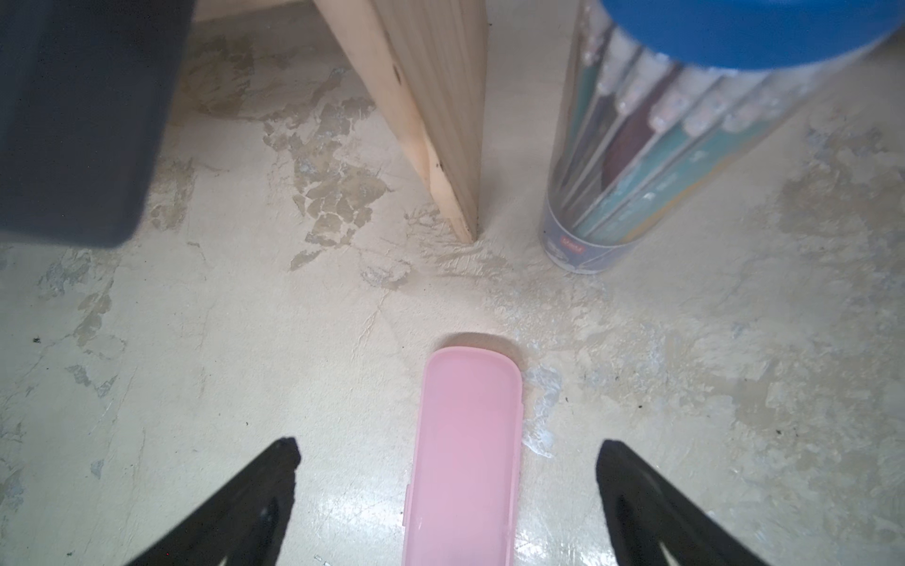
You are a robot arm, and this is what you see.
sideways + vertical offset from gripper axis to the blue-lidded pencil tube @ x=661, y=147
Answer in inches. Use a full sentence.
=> The alignment correction needed for the blue-lidded pencil tube @ x=661, y=147 in the end effector's frame is 2.4 inches right and 3.1 inches up.
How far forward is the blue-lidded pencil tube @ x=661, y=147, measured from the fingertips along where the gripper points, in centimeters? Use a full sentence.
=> Moving straight along its axis, the tool tip reaches the level of the blue-lidded pencil tube @ x=661, y=147 after 3.6 centimeters.
